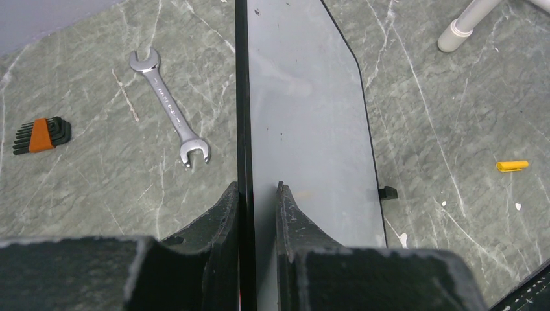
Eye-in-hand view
How far is the spot at <156, 14> beyond the spot at <272, 148> as seen from the camera?
a. 0.204 metres
b. 0.325 metres
b.
How far is the spot at <98, 129> beyond the spot at <371, 175> as seen from the camera?
a. 0.030 metres
b. 0.061 metres
b.
I'd like the distance from the camera to the spot at <165, 88>.
a. 0.093 metres
b. 0.435 metres
c. 0.201 metres
d. 0.043 metres
b.
Tell me the distance from the viewpoint to the spot at <467, 35>.
a. 0.417 metres
b. 0.912 metres
c. 0.191 metres
a.
Depth estimate for the spot at <478, 82>, please.
a. 0.317 metres
b. 0.450 metres
b.
Q: distance between the spot at <467, 35> and the spot at <165, 88>?
a. 0.145 metres
b. 0.468 metres
c. 0.260 metres
b.
